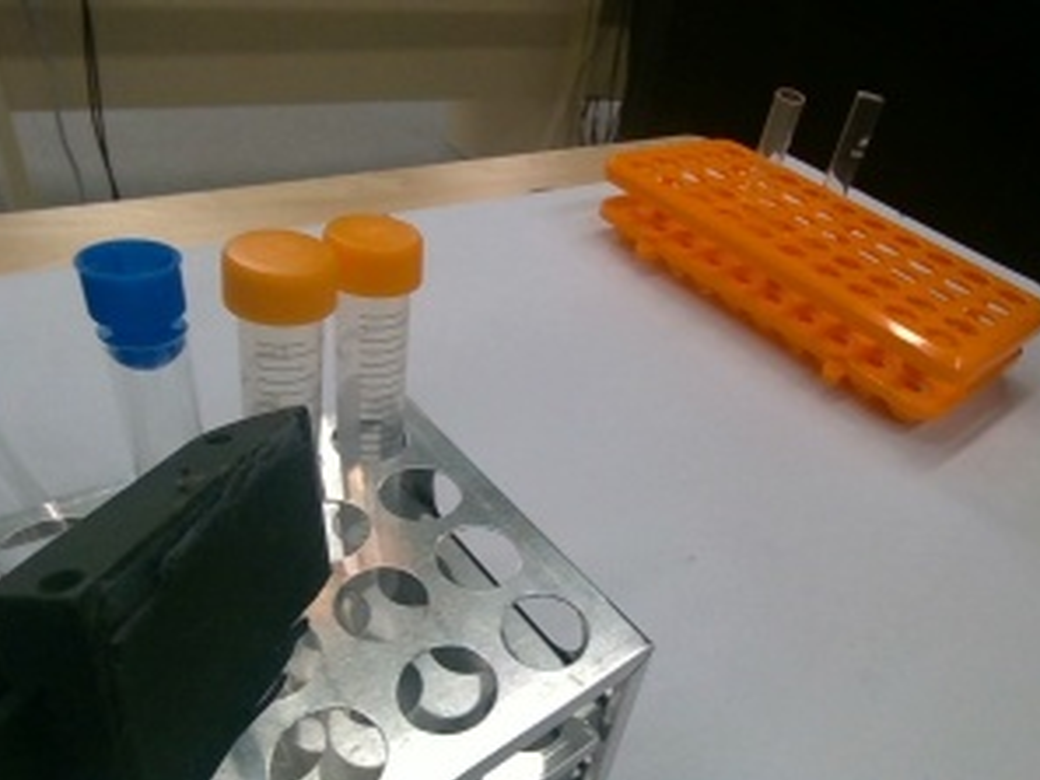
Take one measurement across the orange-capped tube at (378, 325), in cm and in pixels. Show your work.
Real span ~ 5.8 cm
Endpoints: (371, 213), (387, 458)
Span in the image = sqrt((387 - 371)**2 + (458 - 213)**2) = 246 px
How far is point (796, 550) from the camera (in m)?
0.297
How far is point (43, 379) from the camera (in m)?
0.287
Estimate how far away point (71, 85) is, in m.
1.268
